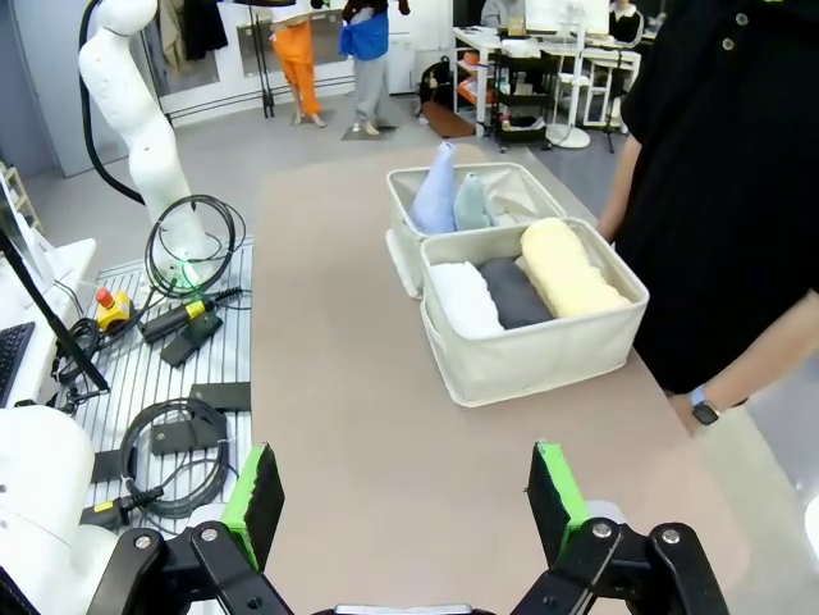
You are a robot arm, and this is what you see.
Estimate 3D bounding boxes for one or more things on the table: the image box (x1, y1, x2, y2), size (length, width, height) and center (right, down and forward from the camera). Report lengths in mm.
1. white fabric storage bin: [421, 218, 649, 407], [304, 235, 132], [172, -3, 673] mm

